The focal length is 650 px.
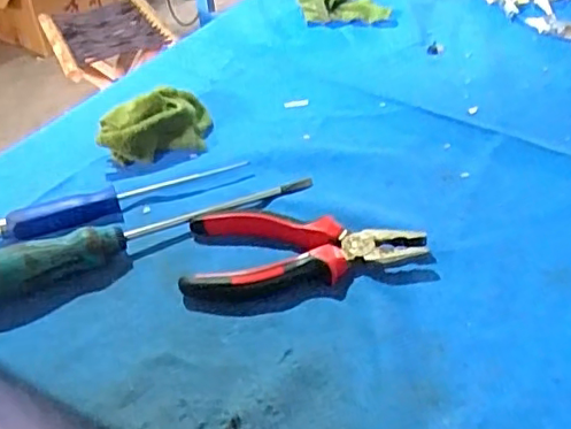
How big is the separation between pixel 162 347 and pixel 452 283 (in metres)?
0.186

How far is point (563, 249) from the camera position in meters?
0.437

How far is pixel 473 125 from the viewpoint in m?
0.543

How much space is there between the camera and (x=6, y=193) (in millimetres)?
523

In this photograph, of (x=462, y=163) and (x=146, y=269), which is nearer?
(x=146, y=269)

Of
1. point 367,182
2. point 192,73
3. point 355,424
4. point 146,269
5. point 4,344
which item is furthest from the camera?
point 192,73

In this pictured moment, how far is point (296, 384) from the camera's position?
14.45 inches

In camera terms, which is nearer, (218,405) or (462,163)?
(218,405)

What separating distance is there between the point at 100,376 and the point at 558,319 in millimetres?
273

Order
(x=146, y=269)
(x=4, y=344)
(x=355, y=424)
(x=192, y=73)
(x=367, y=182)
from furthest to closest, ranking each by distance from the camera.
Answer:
(x=192, y=73) > (x=367, y=182) > (x=146, y=269) > (x=4, y=344) > (x=355, y=424)

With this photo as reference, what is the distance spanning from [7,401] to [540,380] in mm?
314

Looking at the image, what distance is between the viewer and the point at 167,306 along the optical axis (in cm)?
42.0

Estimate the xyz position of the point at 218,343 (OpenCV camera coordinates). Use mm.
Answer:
(-39, 76, 394)

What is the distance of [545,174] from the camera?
49.9cm

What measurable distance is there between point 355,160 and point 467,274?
0.471 ft

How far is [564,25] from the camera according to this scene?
0.670 m

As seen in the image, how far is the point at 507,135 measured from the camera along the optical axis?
532mm

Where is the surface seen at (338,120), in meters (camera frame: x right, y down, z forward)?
(0.047, -0.083, 0.569)

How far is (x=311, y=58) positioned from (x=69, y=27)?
1084 millimetres

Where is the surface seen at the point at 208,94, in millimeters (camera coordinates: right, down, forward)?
(-73, -113, 612)

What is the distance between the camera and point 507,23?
27.56 inches

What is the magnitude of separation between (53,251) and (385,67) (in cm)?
36.5
